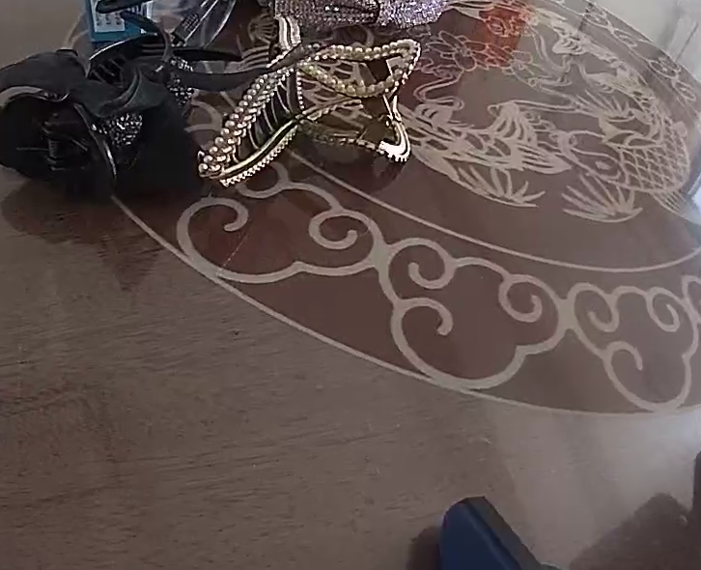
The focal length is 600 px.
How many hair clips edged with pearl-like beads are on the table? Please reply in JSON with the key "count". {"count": 1}
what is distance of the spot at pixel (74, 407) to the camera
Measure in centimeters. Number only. 11.8
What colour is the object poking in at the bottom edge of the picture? It is dark blue.
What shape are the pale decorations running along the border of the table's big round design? They are curly, cloud-like scrolls with spiral ends.
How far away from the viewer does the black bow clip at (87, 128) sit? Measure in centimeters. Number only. 13.7
